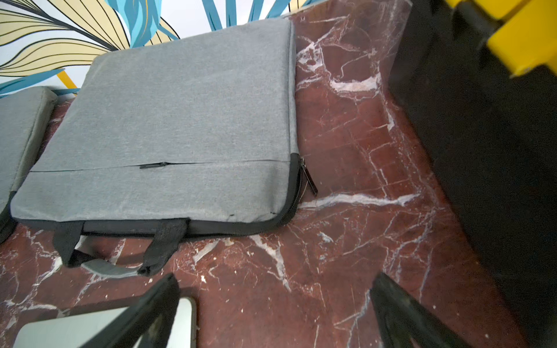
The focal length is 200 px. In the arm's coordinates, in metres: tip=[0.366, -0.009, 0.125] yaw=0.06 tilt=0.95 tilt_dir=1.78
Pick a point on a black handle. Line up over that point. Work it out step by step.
Black handle: at (105, 264)
Where the gripper would land: (297, 281)
Offset right in the picture ≈ -0.227 m
Offset up in the picture ≈ 0.014 m
Picture right, in the arm's axes = (cos(yaw), sin(yaw)) = (cos(0.06), sin(0.06)) = (0.998, 0.060)
Picture up, in the arm's axes = (-sin(yaw), cos(yaw)) = (-0.060, 0.998)
Move = offset right × picture right + offset up × picture up = -0.227 × (0.998, 0.060) + 0.014 × (-0.060, 0.998) = (-0.227, 0.000) m
Goal = tip + move = (0.366, -0.009) + (-0.227, 0.000) = (0.139, -0.009) m
Length of the move = √((-0.227)² + 0.000²) = 0.227 m
Lined up before the move (within 0.02 m)? 0.227 ≥ 0.02, so no
